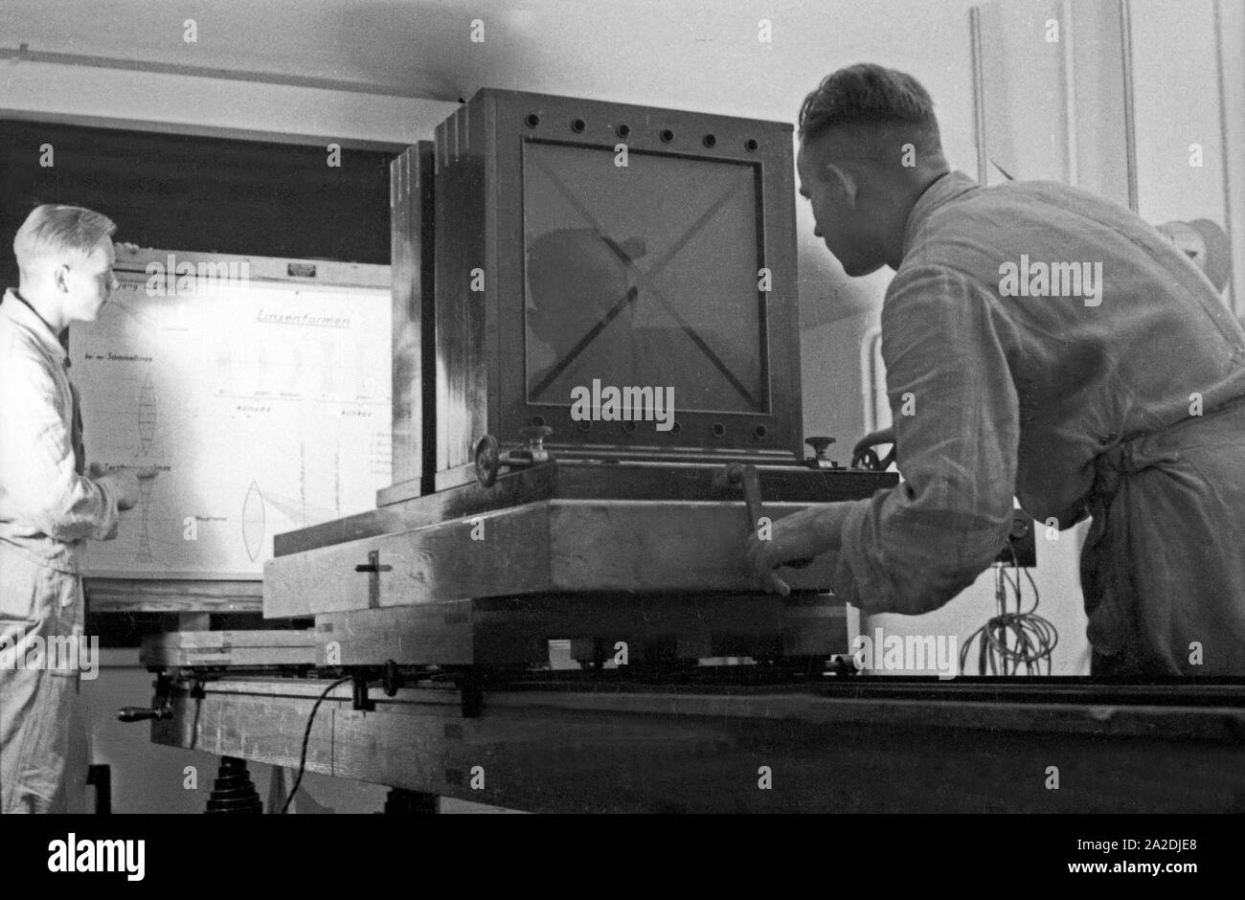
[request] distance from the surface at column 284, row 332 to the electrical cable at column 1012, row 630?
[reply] Straight line: 4.0 ft.
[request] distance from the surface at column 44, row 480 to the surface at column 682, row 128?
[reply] Straight line: 3.6 ft.
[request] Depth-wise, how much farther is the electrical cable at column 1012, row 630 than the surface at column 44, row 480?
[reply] Around 2.9 ft deeper.
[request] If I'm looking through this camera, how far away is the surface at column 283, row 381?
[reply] Around 10.7 ft.
